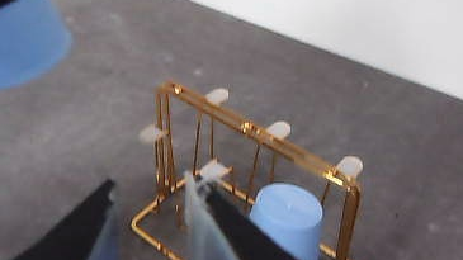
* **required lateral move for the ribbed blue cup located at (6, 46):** left
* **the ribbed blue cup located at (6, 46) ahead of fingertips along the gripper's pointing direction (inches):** 11.0
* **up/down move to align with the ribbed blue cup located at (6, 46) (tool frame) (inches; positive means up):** -2.0
